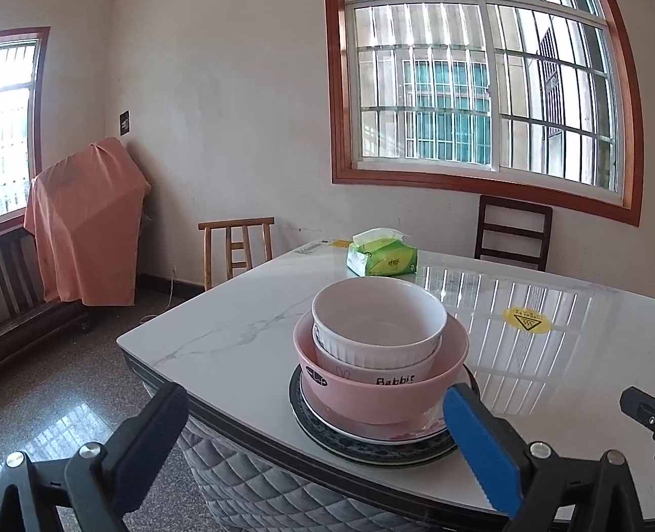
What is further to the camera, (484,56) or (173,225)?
(173,225)

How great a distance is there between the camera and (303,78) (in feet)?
4.441

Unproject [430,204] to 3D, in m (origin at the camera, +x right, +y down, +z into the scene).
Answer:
(0.449, -0.272, 1.292)

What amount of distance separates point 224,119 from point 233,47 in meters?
0.465

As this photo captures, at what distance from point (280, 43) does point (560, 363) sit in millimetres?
1749

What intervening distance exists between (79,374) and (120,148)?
1674mm

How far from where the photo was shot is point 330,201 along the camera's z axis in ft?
4.898

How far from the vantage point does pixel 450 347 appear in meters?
0.241

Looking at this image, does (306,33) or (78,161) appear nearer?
(306,33)

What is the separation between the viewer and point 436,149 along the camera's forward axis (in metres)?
1.376

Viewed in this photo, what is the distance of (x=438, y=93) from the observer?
1.283m

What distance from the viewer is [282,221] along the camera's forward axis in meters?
1.641

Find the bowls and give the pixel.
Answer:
(379, 347)

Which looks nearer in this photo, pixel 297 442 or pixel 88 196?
pixel 297 442

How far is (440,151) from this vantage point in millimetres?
1369

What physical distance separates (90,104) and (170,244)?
167.6 cm

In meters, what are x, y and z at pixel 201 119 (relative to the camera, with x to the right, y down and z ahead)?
(-0.769, -0.929, 1.671)

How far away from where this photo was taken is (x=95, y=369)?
129.5 cm
